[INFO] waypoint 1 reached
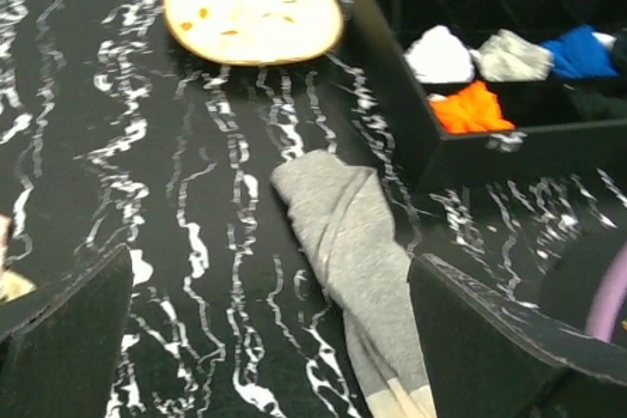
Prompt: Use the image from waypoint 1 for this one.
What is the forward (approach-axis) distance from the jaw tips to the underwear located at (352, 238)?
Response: Around 0.184 meters forward.

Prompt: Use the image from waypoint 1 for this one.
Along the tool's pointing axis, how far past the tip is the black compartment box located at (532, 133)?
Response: Approximately 0.272 meters.

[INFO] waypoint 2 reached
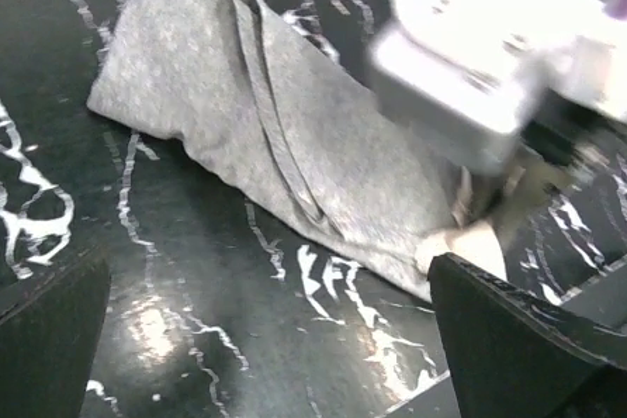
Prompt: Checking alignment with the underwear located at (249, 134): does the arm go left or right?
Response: Confirmed: left.

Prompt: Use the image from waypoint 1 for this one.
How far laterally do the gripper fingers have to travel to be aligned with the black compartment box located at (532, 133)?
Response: Roughly 0.222 meters right for the black compartment box located at (532, 133).

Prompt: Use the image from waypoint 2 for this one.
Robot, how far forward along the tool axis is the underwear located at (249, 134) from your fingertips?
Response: That'd be 0.097 meters.

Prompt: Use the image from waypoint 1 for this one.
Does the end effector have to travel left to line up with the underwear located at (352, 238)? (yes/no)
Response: no

